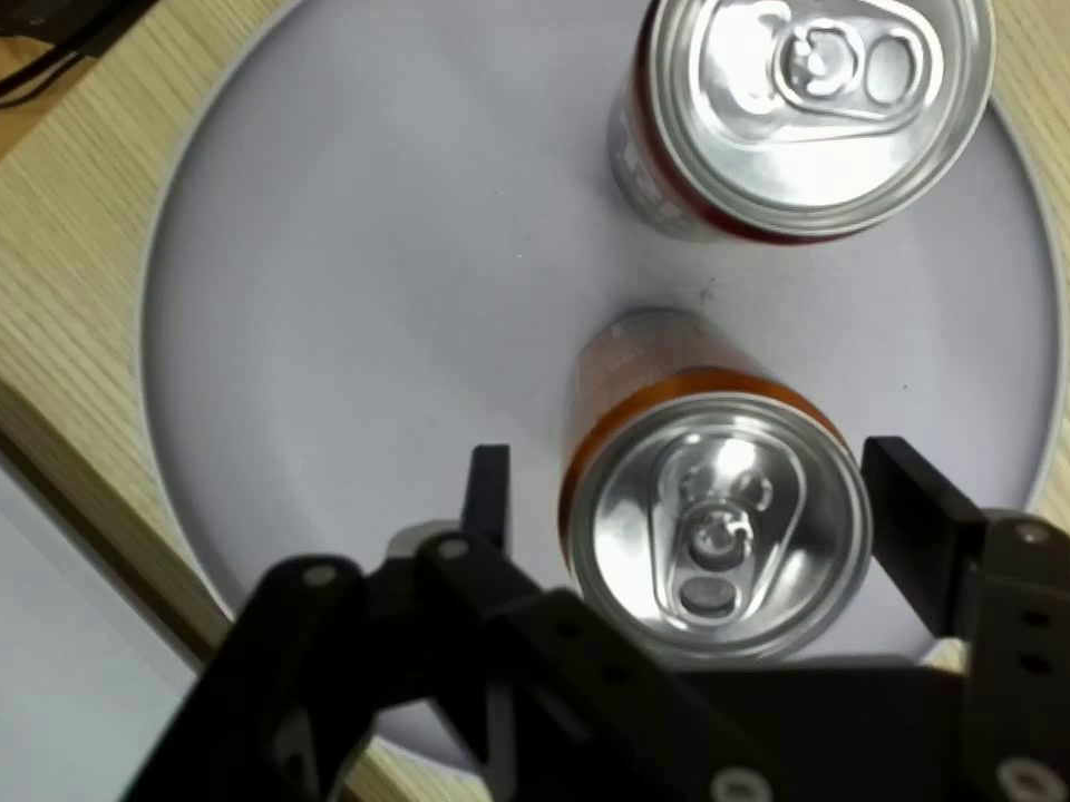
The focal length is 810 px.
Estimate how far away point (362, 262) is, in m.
0.24
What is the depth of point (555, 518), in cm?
25.8
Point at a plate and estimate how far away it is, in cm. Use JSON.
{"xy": [404, 246], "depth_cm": 24.1}
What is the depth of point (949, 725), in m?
0.08
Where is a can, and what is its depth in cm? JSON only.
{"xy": [716, 521], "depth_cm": 14.8}
